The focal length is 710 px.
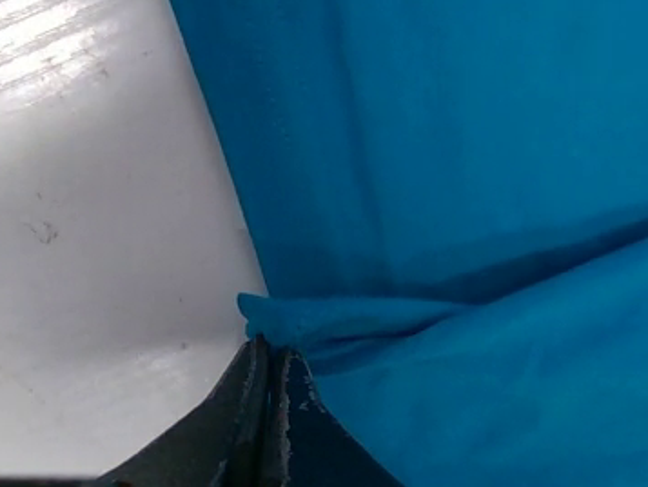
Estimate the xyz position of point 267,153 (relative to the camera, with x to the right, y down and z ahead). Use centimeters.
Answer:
(-1.2, -2.0, 15.7)

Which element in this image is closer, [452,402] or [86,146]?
[86,146]

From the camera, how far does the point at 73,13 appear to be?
140 millimetres

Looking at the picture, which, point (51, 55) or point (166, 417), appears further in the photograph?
point (166, 417)

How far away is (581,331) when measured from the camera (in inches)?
7.44

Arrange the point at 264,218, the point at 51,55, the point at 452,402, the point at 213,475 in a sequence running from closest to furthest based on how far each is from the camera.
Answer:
the point at 213,475
the point at 51,55
the point at 264,218
the point at 452,402

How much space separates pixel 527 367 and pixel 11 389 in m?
0.13

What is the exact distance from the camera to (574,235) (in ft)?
0.59

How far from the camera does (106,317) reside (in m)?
0.16

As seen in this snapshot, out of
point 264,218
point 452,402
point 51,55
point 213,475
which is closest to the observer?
point 213,475

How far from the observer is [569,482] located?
209mm

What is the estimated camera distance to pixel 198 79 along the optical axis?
14.8 centimetres

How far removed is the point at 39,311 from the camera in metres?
0.16

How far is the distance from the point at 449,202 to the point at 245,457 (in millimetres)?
100

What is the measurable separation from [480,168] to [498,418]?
0.07 metres

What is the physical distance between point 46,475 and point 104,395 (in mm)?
31

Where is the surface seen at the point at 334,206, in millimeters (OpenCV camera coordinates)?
(2, -8, 165)

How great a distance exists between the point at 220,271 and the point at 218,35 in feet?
0.17

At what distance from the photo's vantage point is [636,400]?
0.20 m

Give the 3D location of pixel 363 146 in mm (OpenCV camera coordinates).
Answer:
(9, -22, 161)

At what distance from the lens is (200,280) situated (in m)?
0.16

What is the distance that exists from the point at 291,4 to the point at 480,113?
4.9 cm

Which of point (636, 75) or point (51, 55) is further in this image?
point (636, 75)
